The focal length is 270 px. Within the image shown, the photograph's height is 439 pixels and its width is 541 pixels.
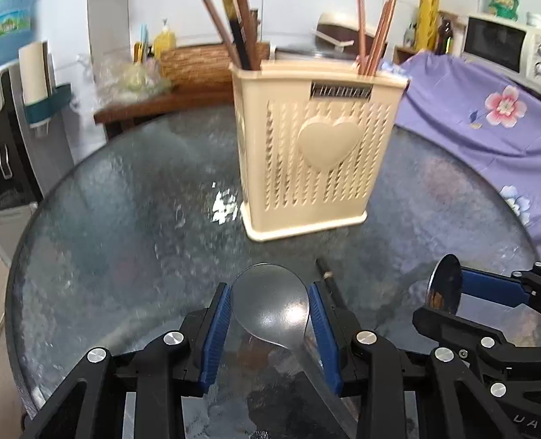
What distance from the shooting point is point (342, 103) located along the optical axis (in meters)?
0.185

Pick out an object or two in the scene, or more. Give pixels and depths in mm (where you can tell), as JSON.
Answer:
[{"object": "black chopstick", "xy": [326, 277]}, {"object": "round metal spoon", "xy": [444, 280], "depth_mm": 132}, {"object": "clear spoon", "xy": [272, 305]}, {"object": "cream holder", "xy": [316, 154], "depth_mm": 210}, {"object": "glass table", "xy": [121, 232]}]

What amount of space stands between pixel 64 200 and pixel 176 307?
275 millimetres

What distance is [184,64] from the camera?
674 mm

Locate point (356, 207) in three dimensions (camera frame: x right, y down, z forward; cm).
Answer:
(9.0, -1.3, 27.0)

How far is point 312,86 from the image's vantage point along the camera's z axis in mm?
170

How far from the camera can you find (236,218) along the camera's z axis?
0.287 metres

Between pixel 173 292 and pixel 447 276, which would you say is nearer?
pixel 447 276

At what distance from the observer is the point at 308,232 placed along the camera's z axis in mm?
269

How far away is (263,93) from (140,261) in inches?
7.41

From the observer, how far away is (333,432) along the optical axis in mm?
127

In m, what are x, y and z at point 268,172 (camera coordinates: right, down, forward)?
(-0.002, -0.038, 0.213)

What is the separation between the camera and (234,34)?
13.8 centimetres

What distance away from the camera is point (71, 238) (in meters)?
0.251

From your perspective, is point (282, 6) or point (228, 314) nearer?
point (228, 314)

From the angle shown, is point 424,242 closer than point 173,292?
No

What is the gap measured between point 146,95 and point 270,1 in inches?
27.61

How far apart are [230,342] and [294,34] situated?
124.3 centimetres
